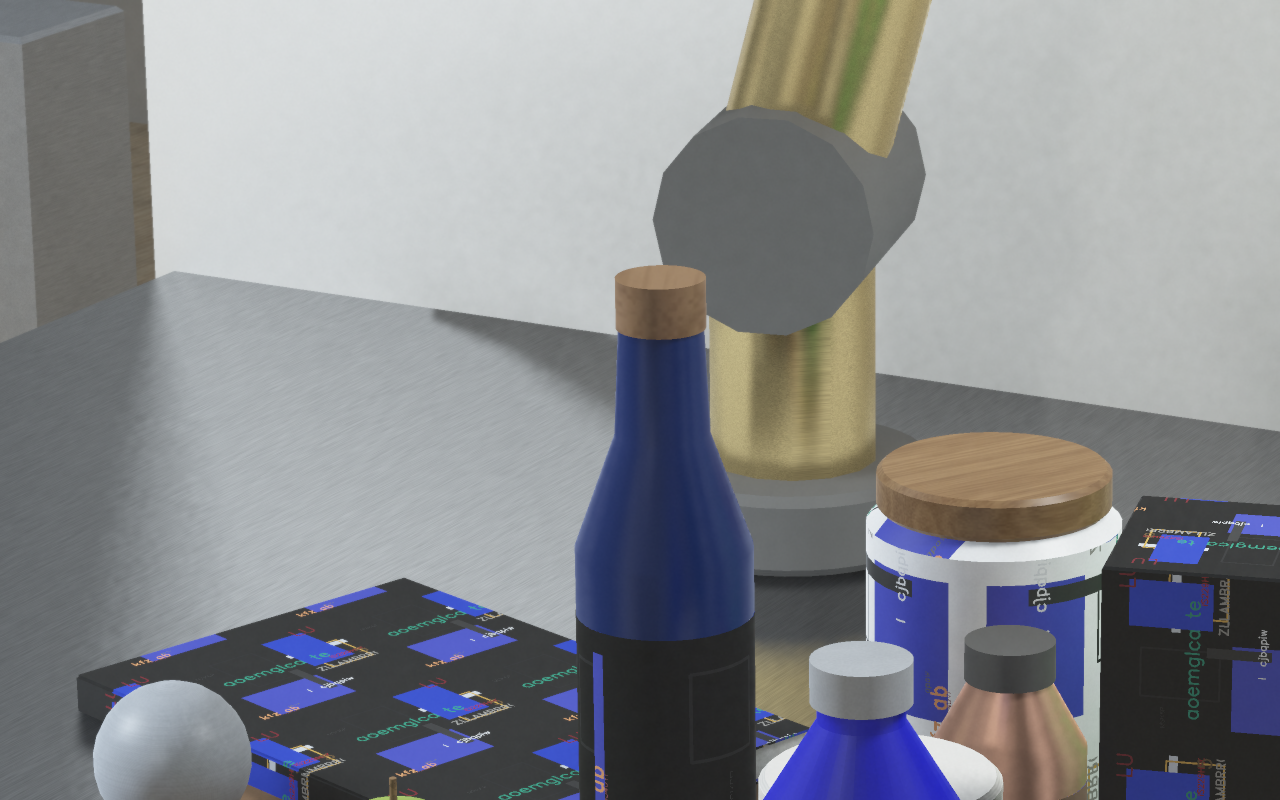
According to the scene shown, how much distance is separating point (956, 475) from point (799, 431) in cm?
34.8

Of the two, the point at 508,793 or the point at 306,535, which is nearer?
the point at 508,793

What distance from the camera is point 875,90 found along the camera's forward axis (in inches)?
76.02

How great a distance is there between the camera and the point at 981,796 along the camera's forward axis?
1444mm

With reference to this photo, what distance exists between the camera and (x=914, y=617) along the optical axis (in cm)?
161.7

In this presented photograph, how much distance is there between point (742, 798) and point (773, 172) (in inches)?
16.00

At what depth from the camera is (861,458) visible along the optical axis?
6.526 ft

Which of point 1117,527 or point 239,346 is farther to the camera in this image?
point 239,346

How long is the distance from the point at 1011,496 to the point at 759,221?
13.91 inches

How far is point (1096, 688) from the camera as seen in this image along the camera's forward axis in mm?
1629

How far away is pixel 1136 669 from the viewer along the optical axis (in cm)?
136.7

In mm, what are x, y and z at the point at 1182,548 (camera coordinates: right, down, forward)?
(158, 43, 1376)

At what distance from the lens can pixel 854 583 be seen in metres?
1.958

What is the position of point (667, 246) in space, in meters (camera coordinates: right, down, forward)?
(0.011, -0.063, 1.946)

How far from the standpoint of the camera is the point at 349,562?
199.4 centimetres

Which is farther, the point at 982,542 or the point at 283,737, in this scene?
the point at 283,737

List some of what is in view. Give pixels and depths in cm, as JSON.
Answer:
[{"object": "book", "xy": [394, 699], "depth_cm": 179.3}]

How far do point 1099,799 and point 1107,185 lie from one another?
811mm
